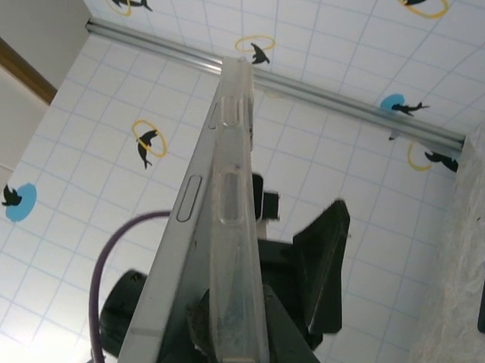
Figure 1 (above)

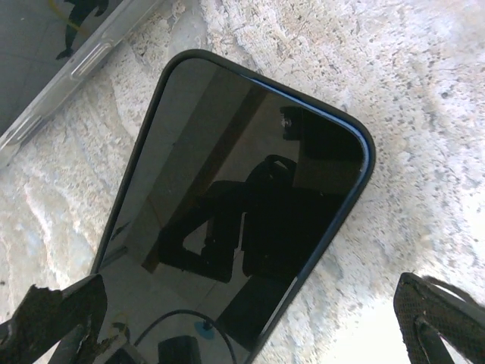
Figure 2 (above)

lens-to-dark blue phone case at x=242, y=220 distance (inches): 4.0
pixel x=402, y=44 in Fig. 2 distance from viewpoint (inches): 3.6
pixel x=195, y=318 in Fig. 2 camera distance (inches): 4.4
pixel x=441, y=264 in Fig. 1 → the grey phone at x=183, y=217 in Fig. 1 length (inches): 27.2
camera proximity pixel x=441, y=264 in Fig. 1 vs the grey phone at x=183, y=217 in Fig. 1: grey phone at x=183, y=217 in Fig. 1
